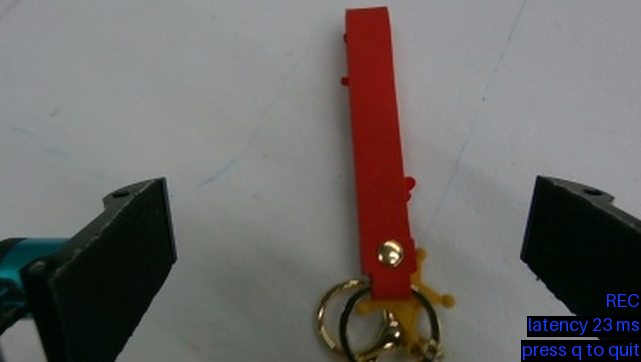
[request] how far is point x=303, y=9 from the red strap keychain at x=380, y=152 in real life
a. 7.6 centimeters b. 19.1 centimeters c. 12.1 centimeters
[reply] a
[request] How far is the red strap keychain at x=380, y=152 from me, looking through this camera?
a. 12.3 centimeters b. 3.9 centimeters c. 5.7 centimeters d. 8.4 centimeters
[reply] a
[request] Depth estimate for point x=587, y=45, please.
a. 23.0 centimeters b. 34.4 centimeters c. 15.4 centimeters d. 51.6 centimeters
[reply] c
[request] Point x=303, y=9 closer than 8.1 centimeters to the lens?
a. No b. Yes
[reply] a
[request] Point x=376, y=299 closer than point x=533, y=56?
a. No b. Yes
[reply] b
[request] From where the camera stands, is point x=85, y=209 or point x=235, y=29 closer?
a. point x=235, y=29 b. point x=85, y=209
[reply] b
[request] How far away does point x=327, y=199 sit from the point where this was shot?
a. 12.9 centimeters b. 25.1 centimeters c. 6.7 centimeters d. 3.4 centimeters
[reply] a
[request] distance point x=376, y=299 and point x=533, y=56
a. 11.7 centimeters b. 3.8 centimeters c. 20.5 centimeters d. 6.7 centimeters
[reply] a
